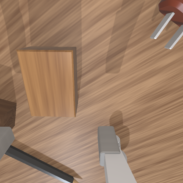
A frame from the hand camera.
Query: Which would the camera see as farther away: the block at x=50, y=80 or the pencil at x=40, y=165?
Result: The pencil sits farther back.
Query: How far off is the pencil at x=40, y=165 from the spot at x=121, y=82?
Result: Just about 130 millimetres.
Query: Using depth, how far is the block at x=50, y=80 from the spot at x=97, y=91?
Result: roughly 43 millimetres
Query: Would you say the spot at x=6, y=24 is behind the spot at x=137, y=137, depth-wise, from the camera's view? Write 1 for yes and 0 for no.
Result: 0
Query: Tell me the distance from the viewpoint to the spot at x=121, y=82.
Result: The depth is 103 millimetres.
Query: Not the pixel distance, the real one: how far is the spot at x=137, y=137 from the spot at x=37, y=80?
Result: My estimate is 112 millimetres.
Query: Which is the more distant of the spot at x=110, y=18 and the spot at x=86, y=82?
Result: The spot at x=86, y=82, I'd say.
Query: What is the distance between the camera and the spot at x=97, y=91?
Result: I'd estimate 107 millimetres.
